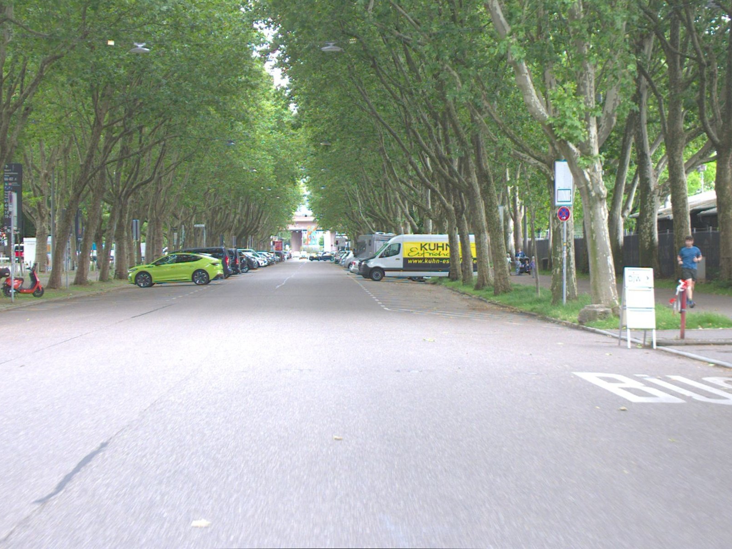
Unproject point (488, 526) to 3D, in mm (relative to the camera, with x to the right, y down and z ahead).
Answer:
(679, 1385, 8700)

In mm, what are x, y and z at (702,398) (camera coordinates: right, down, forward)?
(3711, 1359, 17390)

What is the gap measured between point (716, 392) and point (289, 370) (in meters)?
5.39

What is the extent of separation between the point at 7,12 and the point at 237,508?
45363mm

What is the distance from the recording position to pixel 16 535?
8.27 metres

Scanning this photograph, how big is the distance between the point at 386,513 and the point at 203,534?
4.01 feet

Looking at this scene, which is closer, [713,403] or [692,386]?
[713,403]

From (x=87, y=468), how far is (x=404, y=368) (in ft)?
32.3

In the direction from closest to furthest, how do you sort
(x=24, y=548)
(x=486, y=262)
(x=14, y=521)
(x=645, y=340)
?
(x=24, y=548), (x=14, y=521), (x=645, y=340), (x=486, y=262)

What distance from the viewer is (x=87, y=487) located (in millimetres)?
9995

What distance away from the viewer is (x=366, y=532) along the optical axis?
8.54m

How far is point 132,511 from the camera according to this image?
912 centimetres

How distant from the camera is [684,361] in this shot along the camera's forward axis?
23.9 meters

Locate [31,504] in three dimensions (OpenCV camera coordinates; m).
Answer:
(-1.98, 1.35, 9.27)

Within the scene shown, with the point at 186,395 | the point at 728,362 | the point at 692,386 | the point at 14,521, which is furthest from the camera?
the point at 728,362

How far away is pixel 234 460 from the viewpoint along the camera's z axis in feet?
37.0

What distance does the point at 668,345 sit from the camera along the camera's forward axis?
1047 inches

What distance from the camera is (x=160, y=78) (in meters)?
67.2

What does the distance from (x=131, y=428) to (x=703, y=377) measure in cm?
983

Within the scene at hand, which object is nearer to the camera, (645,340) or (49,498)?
(49,498)

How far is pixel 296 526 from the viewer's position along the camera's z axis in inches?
340

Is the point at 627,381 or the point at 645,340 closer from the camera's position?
the point at 627,381

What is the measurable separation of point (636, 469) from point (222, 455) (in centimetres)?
301
